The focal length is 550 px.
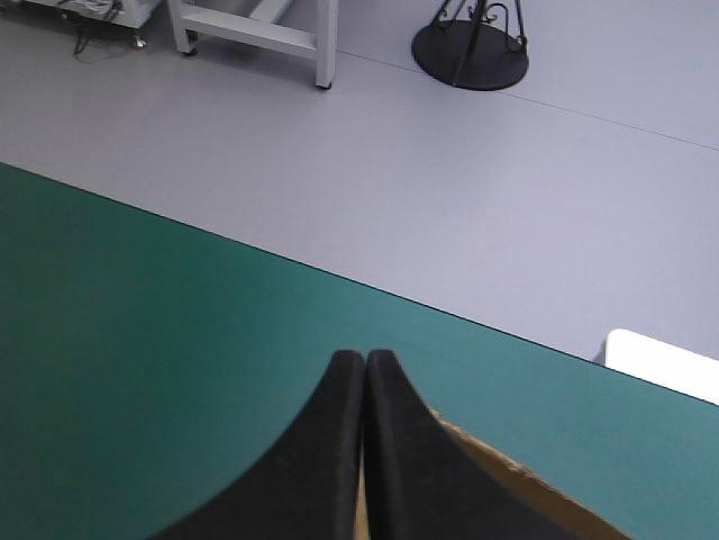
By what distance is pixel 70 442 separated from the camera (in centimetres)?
48.8

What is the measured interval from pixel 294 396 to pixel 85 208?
346mm

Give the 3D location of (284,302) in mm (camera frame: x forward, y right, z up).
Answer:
(598, -79, -63)

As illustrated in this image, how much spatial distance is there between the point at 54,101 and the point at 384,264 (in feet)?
3.54

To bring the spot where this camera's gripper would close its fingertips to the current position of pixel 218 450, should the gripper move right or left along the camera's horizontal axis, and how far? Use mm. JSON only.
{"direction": "left", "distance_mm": 125}

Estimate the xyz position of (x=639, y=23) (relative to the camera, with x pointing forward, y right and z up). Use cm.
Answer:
(215.7, 108.3, 85.0)

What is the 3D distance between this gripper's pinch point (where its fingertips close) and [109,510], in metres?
0.43

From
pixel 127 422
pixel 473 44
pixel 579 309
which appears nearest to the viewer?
pixel 127 422

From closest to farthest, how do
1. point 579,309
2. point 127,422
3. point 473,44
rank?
point 127,422
point 579,309
point 473,44

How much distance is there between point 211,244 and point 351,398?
0.57 meters

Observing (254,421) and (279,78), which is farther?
(279,78)

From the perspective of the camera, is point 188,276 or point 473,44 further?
point 473,44

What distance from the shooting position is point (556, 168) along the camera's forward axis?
159.6 centimetres

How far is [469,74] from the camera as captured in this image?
1.78 metres

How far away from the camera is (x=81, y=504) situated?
0.46 metres

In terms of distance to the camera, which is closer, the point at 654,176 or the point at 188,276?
the point at 188,276

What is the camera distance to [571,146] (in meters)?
1.66

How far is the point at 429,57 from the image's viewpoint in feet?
6.00

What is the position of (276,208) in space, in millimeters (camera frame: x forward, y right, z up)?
(1418, -208, 90)

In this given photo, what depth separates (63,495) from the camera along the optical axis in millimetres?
461

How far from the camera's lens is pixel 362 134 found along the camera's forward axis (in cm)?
162.4

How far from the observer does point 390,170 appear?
1538mm

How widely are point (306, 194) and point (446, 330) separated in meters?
0.93

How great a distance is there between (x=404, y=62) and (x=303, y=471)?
1920 millimetres

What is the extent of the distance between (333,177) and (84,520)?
114.0cm

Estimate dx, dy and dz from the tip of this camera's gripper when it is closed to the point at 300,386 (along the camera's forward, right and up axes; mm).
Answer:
(415, -57, -106)

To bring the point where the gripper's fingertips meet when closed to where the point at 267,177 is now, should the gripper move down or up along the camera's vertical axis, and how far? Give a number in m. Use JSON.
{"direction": "up", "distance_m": 0.211}
